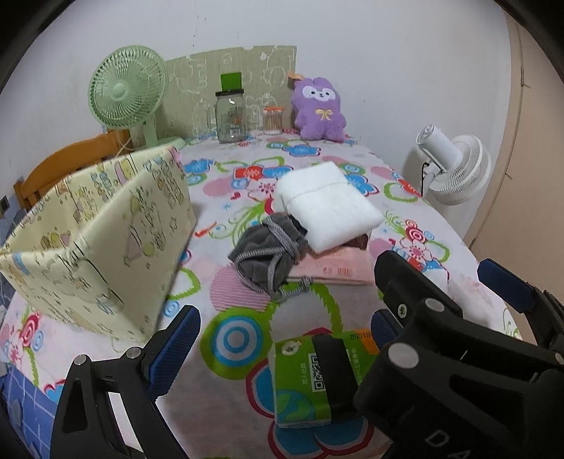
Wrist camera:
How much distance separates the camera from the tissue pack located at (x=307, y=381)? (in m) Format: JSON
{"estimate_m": 0.098}

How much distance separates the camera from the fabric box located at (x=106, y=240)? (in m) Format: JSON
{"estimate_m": 0.089}

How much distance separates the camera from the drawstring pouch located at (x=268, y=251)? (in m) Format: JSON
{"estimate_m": 0.155}

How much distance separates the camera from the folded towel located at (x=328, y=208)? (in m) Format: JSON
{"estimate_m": 0.179}

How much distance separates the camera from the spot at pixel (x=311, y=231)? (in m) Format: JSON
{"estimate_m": 0.176}

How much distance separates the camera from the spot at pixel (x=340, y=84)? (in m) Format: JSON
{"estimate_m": 0.517}

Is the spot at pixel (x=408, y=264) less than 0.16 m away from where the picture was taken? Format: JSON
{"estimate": true}

